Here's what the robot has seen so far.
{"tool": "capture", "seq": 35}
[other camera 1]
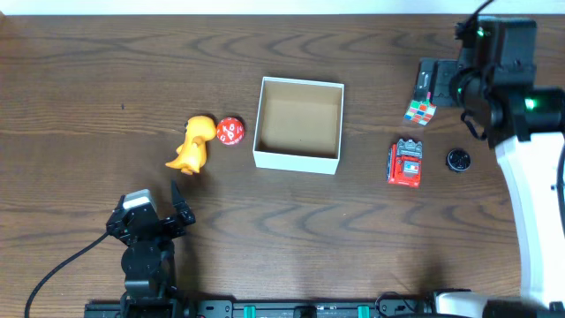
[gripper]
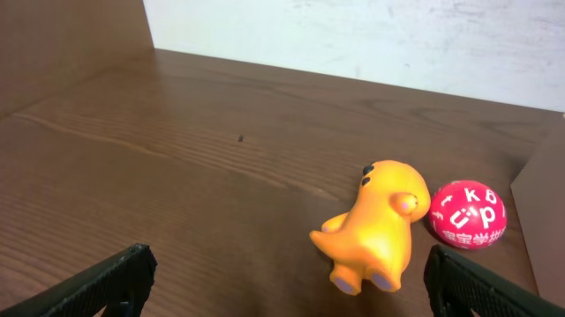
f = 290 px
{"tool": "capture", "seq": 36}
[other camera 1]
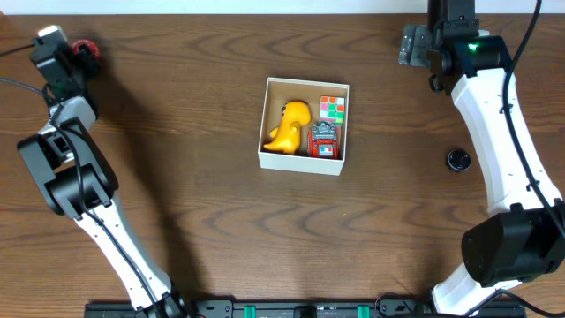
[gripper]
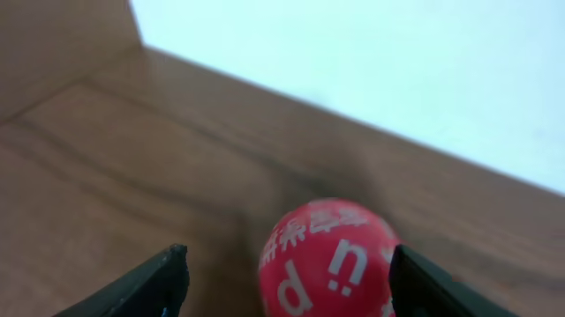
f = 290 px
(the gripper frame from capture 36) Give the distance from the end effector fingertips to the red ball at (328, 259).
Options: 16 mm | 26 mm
16 mm
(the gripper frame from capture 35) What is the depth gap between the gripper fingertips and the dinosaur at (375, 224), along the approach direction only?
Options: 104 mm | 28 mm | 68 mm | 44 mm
104 mm
